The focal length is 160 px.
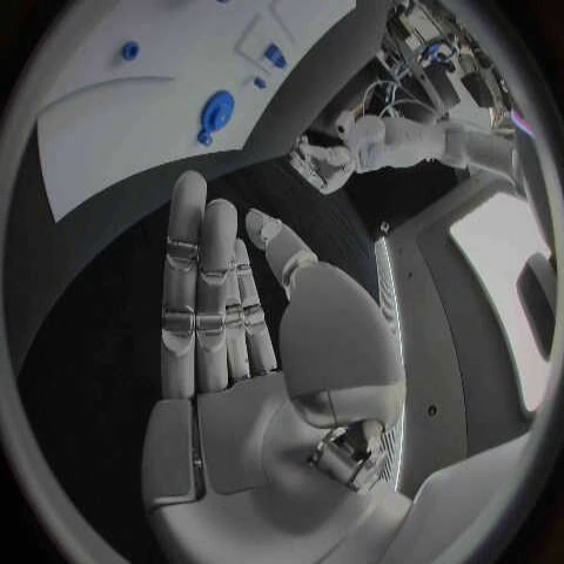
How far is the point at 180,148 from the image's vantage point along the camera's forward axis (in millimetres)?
196

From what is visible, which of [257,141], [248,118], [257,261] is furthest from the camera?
[257,261]

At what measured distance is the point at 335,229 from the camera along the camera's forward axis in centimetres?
152.1

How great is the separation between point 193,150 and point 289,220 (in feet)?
2.757

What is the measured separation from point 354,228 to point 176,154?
86.76 inches

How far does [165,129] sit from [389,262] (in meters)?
2.799

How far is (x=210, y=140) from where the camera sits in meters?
0.213

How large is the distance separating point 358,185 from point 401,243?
111.4 centimetres

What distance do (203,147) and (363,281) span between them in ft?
6.051

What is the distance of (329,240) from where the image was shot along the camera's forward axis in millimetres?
1354

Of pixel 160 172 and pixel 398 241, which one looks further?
pixel 398 241

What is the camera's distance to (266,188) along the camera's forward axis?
965 mm

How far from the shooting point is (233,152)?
0.348 m

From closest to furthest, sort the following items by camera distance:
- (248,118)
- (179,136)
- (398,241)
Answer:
(179,136) → (248,118) → (398,241)

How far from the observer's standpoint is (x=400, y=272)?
186.7cm

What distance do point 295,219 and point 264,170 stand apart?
1.178 feet

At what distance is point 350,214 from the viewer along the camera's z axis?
6.856 ft

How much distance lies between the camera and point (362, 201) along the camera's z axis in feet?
8.370

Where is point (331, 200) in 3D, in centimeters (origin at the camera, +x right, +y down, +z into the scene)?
(62.4, -75.7, 171.2)

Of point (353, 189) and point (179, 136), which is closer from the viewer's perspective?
point (179, 136)

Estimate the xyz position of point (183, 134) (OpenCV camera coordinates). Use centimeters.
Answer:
(-15.0, -18.3, 17.9)

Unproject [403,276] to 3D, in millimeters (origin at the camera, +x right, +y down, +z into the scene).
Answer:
(1710, -35, 1761)
